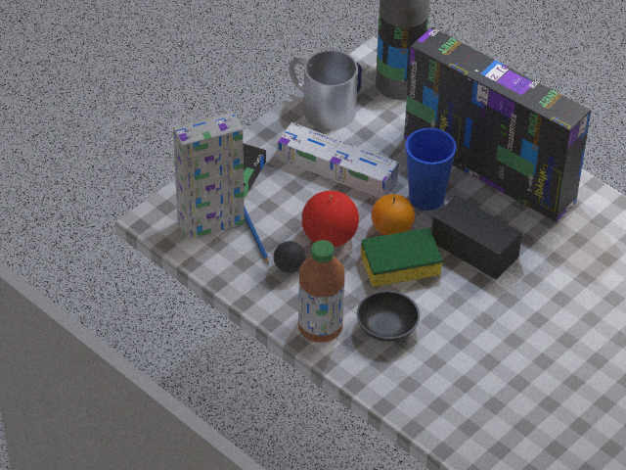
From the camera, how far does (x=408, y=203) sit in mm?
2955

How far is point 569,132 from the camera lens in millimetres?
2868

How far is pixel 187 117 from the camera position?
412.4cm

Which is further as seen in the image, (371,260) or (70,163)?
(70,163)

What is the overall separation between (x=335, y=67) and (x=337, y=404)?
0.75m

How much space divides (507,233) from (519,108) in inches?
7.09

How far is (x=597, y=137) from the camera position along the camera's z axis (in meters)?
4.10

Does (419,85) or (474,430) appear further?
(419,85)

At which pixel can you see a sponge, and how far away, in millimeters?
[401, 257], 2910 millimeters

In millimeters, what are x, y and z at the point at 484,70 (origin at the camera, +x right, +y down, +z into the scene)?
(249, -237, 2945)

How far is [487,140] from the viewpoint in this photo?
2.99 metres

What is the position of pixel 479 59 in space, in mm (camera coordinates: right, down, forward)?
(243, -256, 2962)

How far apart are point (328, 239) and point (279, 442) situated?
0.75 meters

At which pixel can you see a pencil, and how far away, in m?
(255, 236), 2.967 m

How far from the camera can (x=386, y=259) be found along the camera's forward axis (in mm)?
2905

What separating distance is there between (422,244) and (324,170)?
0.22 meters

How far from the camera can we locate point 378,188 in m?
3.02

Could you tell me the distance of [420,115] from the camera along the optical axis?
305.9 centimetres
